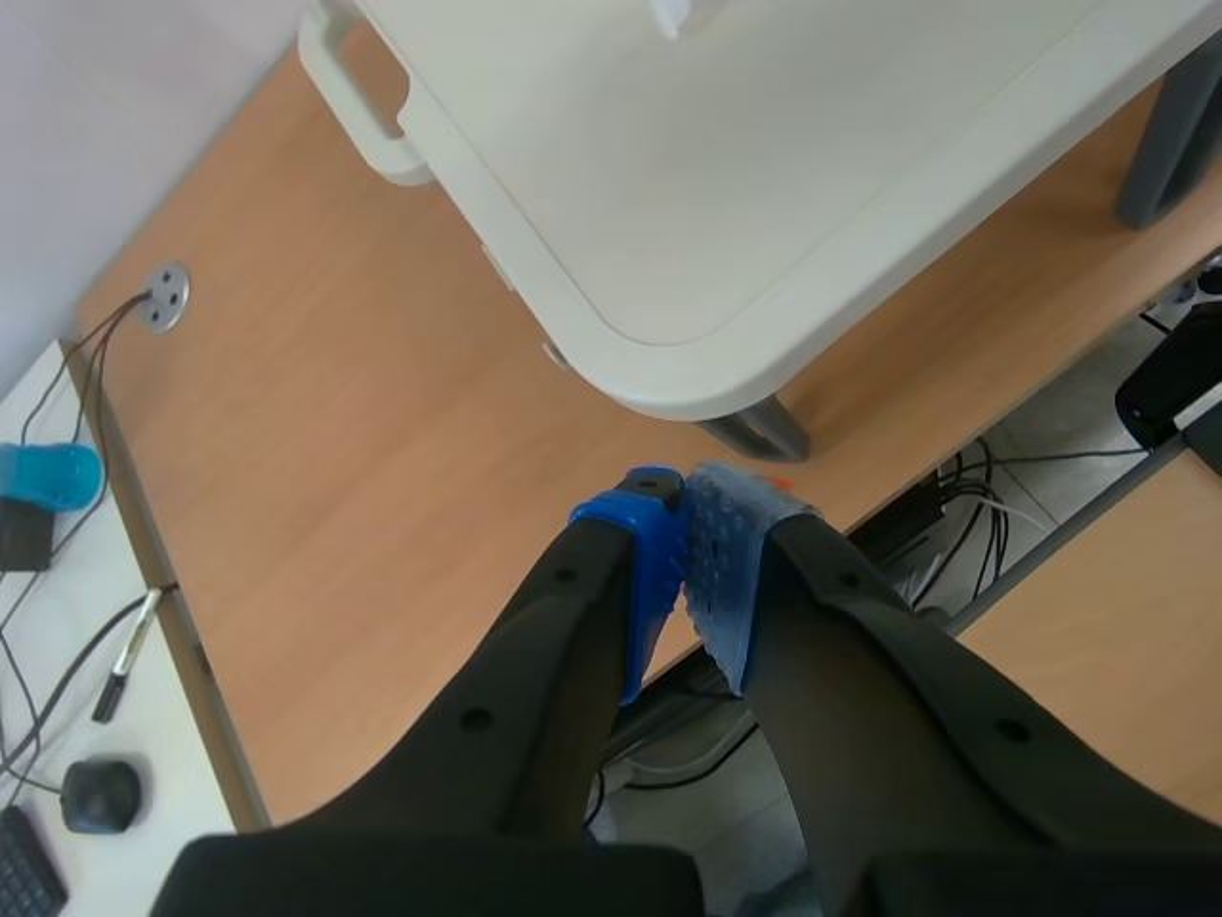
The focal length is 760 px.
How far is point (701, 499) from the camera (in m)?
0.12
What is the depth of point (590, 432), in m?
0.54
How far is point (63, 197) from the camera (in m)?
0.73
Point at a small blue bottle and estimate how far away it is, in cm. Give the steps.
Position in the image: (58, 478)
Endpoints: (51, 446), (51, 511)
Size in the image = 511 − 446 = 65 px
Real size ≈ 6.4 cm
Depth = focal length × real size ÷ size in the image = 760 × 6.4 ÷ 65 = 74.8 cm
